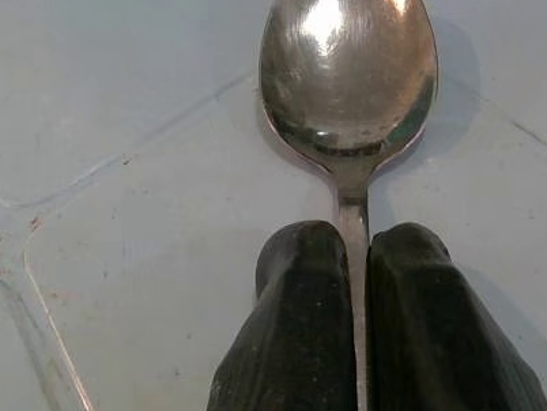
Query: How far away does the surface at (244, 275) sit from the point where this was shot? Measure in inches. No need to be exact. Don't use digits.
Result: Four inches.
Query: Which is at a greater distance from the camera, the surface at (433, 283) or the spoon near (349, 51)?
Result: The spoon near (349, 51).
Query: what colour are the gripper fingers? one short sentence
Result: The gripper fingers are black.
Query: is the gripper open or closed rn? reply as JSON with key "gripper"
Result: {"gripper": "closed"}
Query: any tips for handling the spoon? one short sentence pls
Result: Hold it firmly by the handle and keep it from twisting, since the metal is smooth and the bowl end is heavier.
